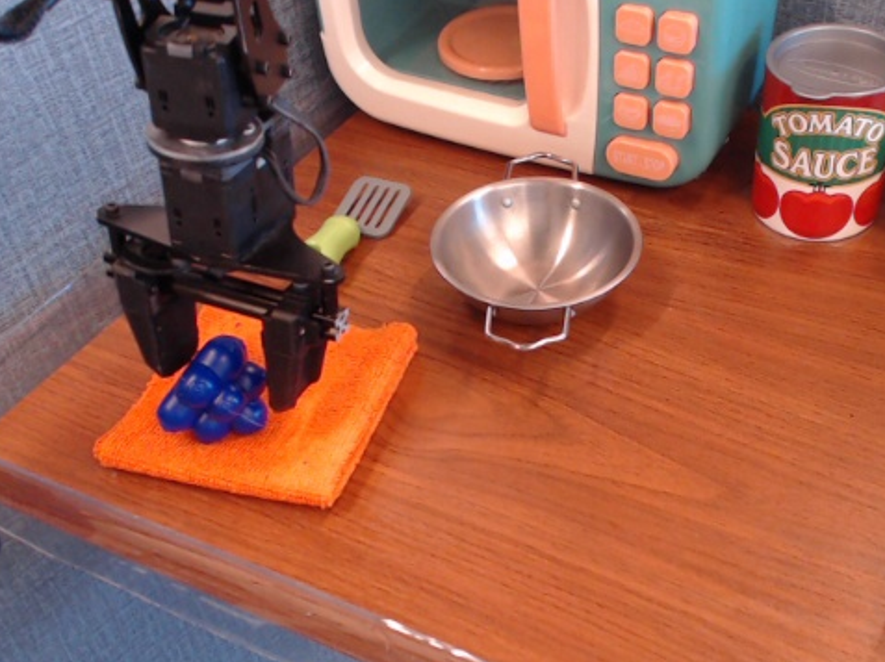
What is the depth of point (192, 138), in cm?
39.1
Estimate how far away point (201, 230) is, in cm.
41.3
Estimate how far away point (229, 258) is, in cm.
41.6
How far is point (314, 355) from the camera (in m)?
0.459
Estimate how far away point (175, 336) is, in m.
0.467
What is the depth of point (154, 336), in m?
0.454
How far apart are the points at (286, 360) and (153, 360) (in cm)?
6.7
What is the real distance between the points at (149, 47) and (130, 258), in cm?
9.5
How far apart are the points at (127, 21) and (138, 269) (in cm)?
10.1
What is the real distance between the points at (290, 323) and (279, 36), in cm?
10.2
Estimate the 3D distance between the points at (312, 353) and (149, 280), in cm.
6.8
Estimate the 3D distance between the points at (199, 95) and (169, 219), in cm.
5.5
